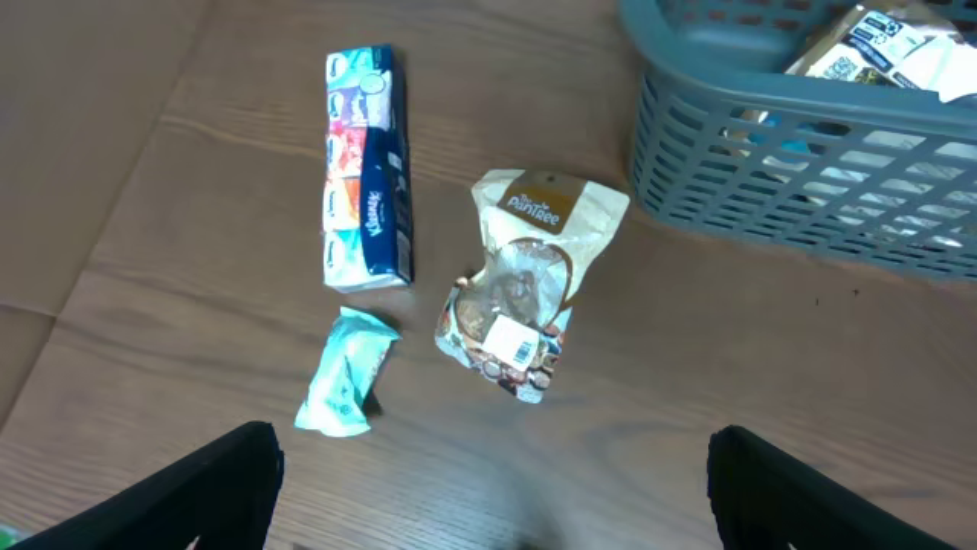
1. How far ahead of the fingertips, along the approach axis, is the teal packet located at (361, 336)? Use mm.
317 mm
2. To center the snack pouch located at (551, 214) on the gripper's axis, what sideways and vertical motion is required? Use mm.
right: 56 mm and down: 83 mm
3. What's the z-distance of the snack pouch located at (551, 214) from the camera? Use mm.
471 mm
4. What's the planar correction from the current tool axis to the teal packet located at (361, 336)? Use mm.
left: 122 mm and down: 181 mm
